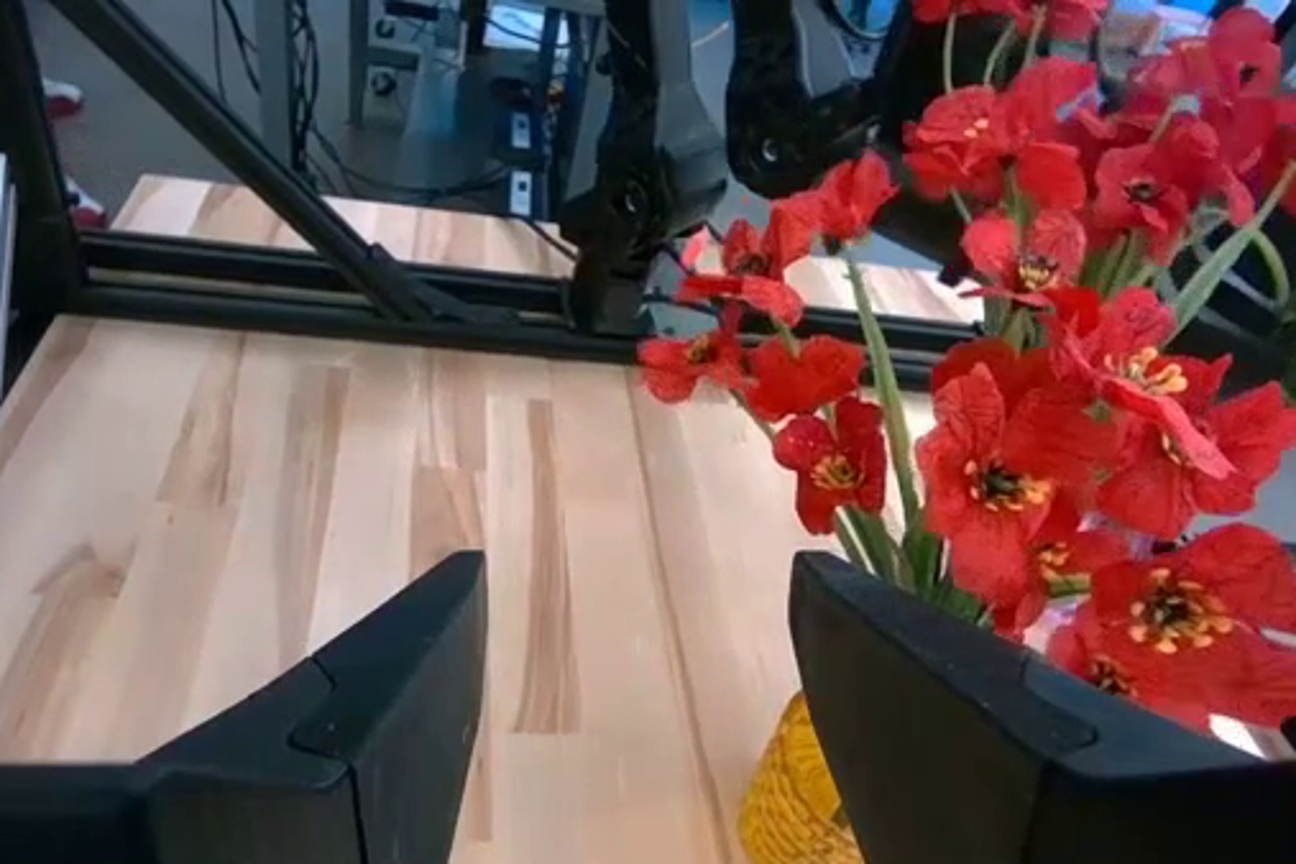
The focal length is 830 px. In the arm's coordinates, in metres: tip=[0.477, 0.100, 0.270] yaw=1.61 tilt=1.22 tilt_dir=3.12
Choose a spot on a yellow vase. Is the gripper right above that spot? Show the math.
Yellow vase: at (816, 806)
Going straight down, the gripper lands: below the picture
Error right in the picture ≈ 0.115 m
Error up in the picture ≈ 0.080 m
Picture right, in the arm's axes = (cos(yaw), sin(yaw)) = (cos(1.61), sin(1.61)) = (-0.039, 0.999)
Picture up, in the arm's axes = (-sin(yaw), cos(yaw)) = (-0.999, -0.039)
Move = error right × picture right + error up × picture up = 0.115 × (-0.039, 0.999) + 0.080 × (-0.999, -0.039) = (-0.084, 0.112) m
New position = tip + move = (0.477, 0.100) + (-0.084, 0.112) = (0.393, 0.212) m
Distance to move = √((-0.084)² + 0.112²) = 0.140 m
Lined up (within 0.02 m)? 0.140 ≥ 0.02, so no
